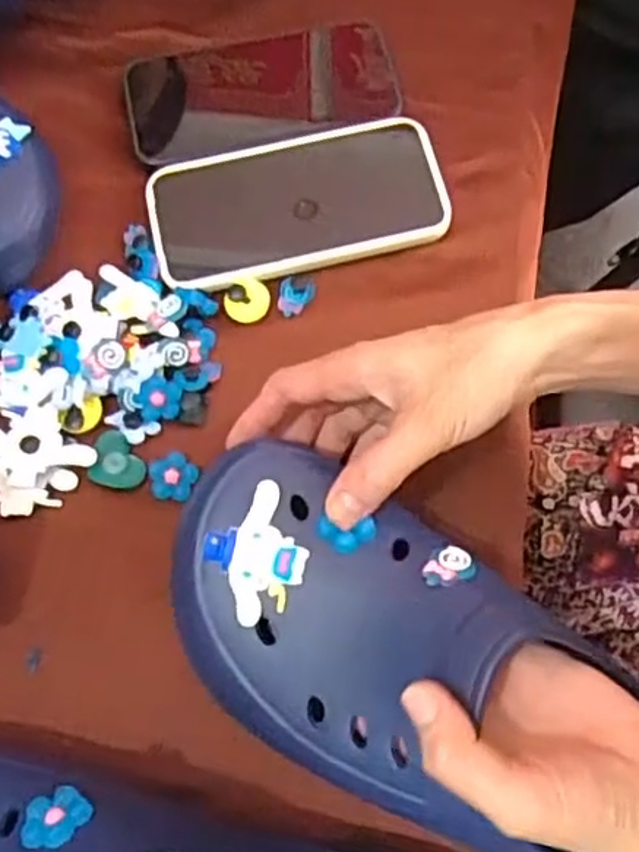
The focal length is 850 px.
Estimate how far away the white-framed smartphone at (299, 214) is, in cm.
48.8
